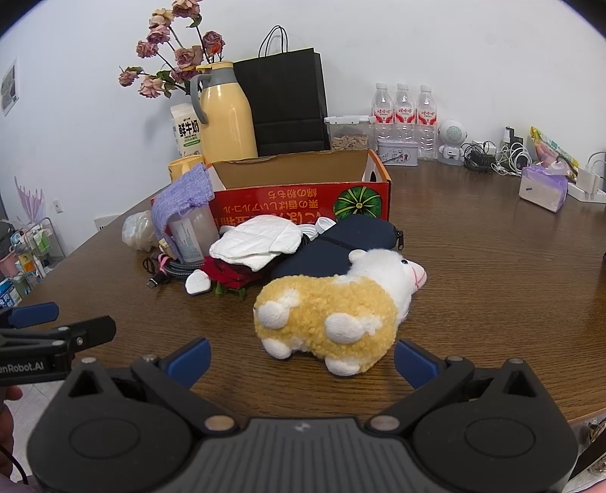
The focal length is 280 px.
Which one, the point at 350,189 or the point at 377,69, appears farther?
the point at 377,69

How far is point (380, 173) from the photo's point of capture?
14.50 inches

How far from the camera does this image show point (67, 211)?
47.01 inches

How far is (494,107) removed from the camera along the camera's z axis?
602 millimetres

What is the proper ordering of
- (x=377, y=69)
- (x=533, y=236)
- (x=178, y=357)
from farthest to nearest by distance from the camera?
(x=377, y=69)
(x=533, y=236)
(x=178, y=357)

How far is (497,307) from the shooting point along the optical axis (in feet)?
0.724

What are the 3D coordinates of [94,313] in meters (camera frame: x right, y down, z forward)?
(-0.240, 0.045, 0.255)

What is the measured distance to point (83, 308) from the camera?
26.3 centimetres

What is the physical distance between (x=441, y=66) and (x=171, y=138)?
945mm

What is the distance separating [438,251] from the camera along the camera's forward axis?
1.017 ft

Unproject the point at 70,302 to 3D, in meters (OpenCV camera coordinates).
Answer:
(-0.308, 0.038, 0.275)

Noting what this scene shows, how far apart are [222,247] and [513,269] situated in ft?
1.052

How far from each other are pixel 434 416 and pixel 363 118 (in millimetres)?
734

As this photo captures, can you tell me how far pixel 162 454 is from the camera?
0.042 meters

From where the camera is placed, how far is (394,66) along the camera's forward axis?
62.3cm

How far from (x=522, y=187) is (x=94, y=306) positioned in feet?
2.499

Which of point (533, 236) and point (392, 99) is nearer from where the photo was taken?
point (533, 236)

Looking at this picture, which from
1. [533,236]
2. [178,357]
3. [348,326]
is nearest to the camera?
[178,357]

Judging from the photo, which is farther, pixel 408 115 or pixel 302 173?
pixel 408 115

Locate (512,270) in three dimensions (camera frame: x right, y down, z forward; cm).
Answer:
(24.1, -0.4, 26.2)

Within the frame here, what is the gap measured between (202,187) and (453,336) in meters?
0.277

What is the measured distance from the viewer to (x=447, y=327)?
212mm

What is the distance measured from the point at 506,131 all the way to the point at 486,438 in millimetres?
933
